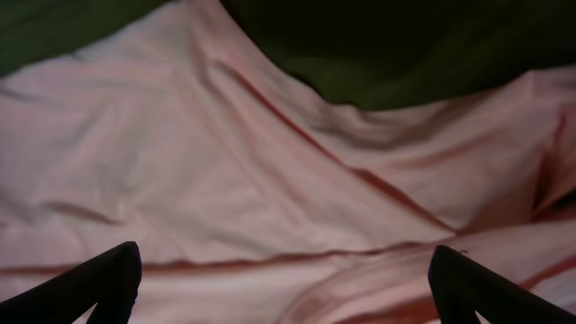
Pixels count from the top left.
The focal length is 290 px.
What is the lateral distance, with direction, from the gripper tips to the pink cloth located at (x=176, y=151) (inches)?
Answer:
3.7 inches to the left
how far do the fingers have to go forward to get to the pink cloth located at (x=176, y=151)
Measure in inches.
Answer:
6.2 inches
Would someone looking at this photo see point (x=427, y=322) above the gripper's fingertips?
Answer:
no
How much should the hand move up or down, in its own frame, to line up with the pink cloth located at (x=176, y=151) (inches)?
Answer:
1.0 inches down
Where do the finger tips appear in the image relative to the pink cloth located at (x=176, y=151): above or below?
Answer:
below
